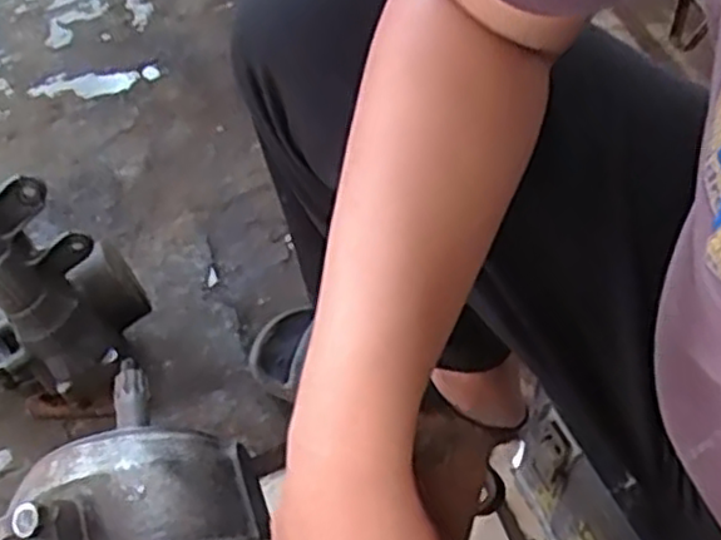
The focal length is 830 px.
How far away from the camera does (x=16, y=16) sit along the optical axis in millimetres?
1283

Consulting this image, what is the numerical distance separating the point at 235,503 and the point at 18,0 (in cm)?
106.4

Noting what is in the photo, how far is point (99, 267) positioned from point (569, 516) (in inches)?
21.29

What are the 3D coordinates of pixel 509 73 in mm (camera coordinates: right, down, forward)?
(70, -92, 403)

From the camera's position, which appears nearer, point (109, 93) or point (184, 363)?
point (184, 363)

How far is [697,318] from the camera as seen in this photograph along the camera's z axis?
15.86 inches

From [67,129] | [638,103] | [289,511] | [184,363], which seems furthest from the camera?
[67,129]

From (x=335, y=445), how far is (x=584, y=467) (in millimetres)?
354

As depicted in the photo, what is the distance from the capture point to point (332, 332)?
15.16 inches

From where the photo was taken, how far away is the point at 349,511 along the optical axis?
1.182 ft

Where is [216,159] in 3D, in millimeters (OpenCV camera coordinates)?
(-195, -147, 1125)

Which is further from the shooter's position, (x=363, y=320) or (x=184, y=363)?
(x=184, y=363)

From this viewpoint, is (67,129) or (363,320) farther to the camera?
(67,129)

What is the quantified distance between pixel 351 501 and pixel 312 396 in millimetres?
52

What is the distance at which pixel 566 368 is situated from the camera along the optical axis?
0.54m

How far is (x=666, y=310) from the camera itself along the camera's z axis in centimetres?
45.9

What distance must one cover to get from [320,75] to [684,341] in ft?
0.86

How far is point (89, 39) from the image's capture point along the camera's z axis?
1255 mm

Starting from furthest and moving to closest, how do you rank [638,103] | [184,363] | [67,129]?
[67,129] → [184,363] → [638,103]

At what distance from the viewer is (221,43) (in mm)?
1204

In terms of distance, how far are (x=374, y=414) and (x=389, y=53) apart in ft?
0.57

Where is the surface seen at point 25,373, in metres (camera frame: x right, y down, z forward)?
(-0.357, 0.111, 0.866)

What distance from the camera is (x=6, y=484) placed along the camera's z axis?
2.803 feet
